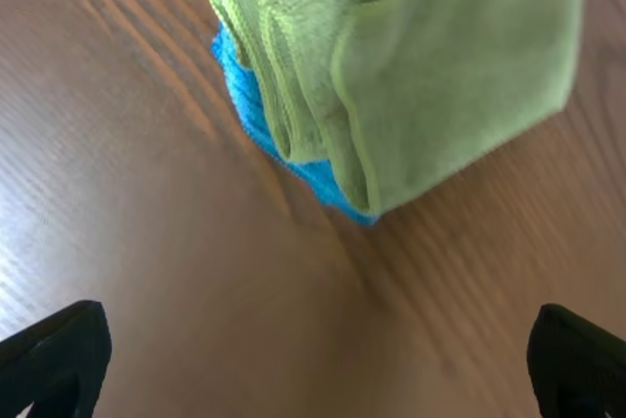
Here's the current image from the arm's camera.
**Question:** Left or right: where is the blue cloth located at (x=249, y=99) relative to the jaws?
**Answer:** Left

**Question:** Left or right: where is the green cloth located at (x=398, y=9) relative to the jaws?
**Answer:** Right

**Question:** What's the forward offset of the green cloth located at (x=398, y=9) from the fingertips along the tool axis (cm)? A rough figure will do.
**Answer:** 12 centimeters

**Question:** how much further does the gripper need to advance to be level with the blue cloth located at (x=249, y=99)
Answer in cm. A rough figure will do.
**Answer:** 15 centimeters

